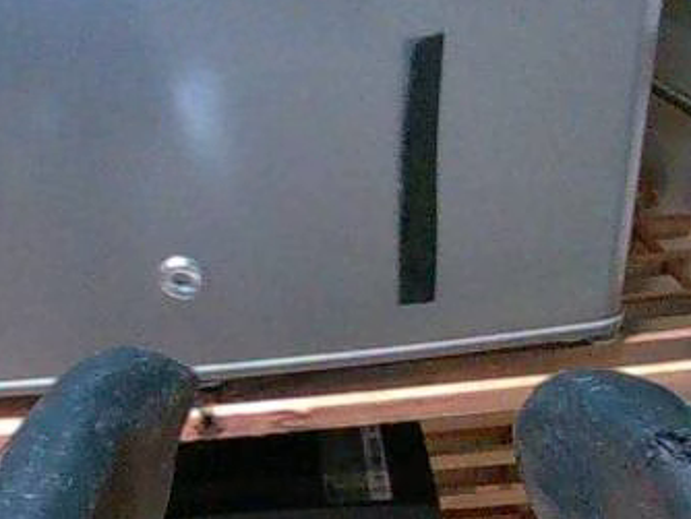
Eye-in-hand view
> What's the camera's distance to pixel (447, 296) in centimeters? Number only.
38.3
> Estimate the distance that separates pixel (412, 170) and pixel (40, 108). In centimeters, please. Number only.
15.5
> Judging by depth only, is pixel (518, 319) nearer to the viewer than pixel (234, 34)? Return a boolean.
False
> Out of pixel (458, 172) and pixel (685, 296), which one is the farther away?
pixel (685, 296)
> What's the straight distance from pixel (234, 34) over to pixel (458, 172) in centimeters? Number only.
10.8
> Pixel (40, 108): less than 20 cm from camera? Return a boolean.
False
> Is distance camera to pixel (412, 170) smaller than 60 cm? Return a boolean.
True
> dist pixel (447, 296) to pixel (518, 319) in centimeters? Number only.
3.6
